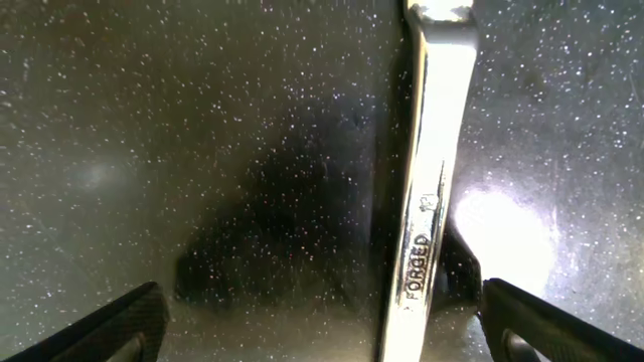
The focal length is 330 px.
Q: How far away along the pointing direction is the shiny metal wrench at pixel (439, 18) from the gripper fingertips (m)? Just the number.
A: 0.029
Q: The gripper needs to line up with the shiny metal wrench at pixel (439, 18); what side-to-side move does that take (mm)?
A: 31 to the right
